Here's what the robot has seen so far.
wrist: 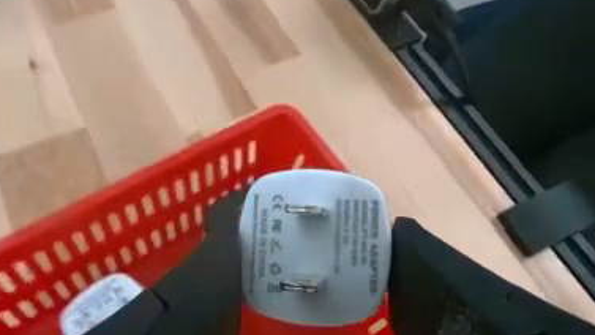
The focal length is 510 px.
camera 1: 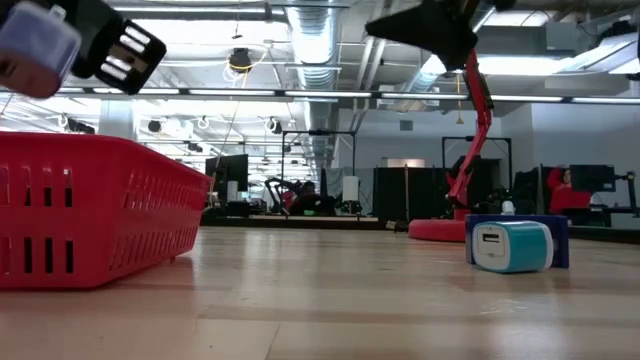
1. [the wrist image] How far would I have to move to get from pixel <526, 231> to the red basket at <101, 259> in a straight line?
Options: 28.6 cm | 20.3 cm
20.3 cm
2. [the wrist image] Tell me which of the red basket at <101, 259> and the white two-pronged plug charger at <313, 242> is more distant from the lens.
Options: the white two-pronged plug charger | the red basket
the red basket
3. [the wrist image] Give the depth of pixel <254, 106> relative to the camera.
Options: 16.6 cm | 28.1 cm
28.1 cm
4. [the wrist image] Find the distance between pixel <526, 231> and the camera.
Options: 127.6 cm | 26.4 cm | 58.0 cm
26.4 cm
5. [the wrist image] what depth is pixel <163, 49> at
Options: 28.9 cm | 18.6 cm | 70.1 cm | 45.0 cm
28.9 cm
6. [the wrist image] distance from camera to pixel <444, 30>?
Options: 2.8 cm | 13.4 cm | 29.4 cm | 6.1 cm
29.4 cm
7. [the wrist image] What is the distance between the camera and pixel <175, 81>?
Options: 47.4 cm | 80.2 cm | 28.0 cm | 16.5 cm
28.0 cm
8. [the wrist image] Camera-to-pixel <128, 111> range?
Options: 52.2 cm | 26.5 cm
26.5 cm
